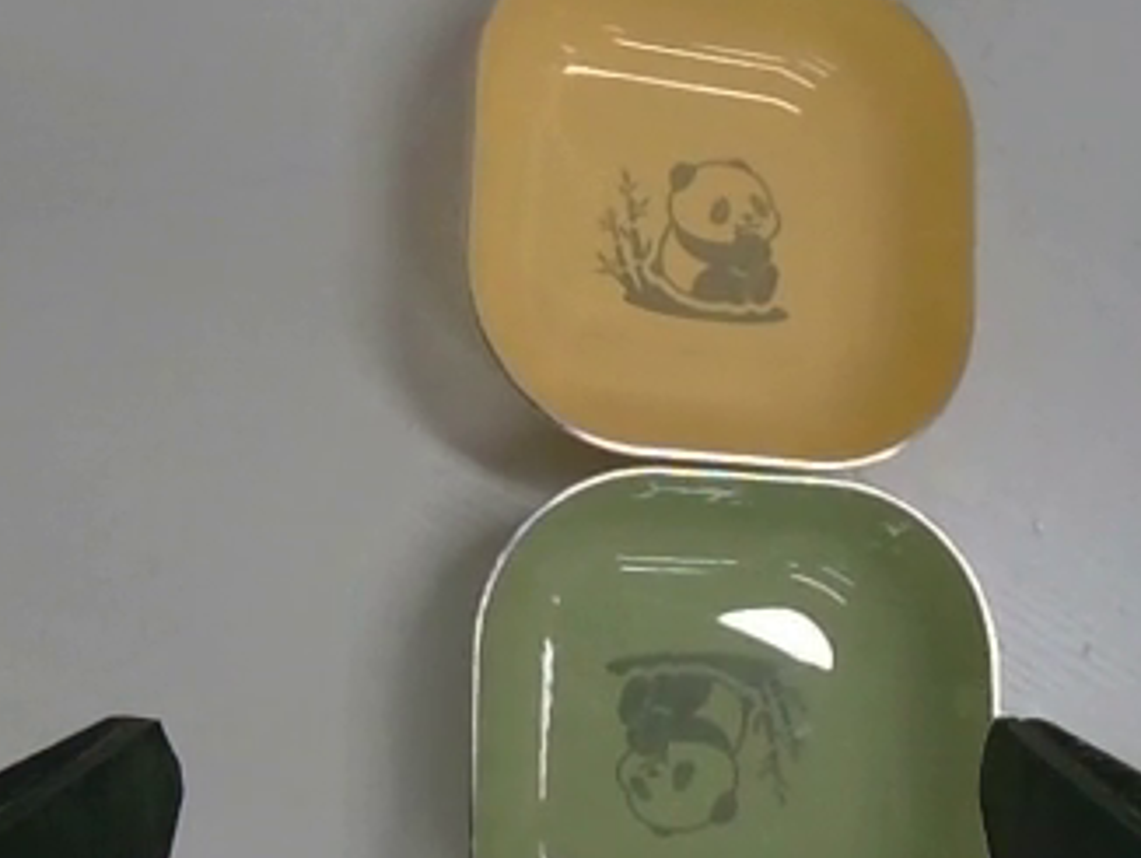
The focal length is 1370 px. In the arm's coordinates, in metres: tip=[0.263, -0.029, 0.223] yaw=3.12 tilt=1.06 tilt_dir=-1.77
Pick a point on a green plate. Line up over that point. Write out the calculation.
Green plate: pixel (736, 670)
Going straight down, the gripper lands at: (369, 779)
Error right in the image ≈ 0.100 m
Error up in the image ≈ 0.029 m
Image right, in the arm's axes = (cos(yaw), sin(yaw)) = (cos(3.12), sin(3.12)) = (-1.000, 0.022)
Image up, in the arm's axes = (-sin(yaw), cos(yaw)) = (-0.022, -1.000)
Move = error right × image right + error up × image up = 0.100 × (-1.000, 0.022) + 0.029 × (-0.022, -1.000) = (-0.101, -0.027) m
New position = tip + move = (0.263, -0.029) + (-0.101, -0.027) = (0.162, -0.056) m
Length of the move = √((-0.101)² + (-0.027)²) = 0.105 m
Lined up to begin with (within 0.02 m)? 0.105 ≥ 0.02, so no
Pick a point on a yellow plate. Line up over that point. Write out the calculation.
Yellow plate: pixel (722, 222)
Going straight down, the gripper lands at: (369, 779)
Error right in the image ≈ 0.097 m
Error up in the image ≈ 0.157 m
Image right, in the arm's axes = (cos(yaw), sin(yaw)) = (cos(3.12), sin(3.12)) = (-1.000, 0.022)
Image up, in the arm's axes = (-sin(yaw), cos(yaw)) = (-0.022, -1.000)
Move = error right × image right + error up × image up = 0.097 × (-1.000, 0.022) + 0.157 × (-0.022, -1.000) = (-0.100, -0.155) m
New position = tip + move = (0.263, -0.029) + (-0.100, -0.155) = (0.163, -0.184) m
Length of the move = √((-0.100)² + (-0.155)²) = 0.184 m
Lined up to begin with (within 0.02 m)? 0.184 ≥ 0.02, so no
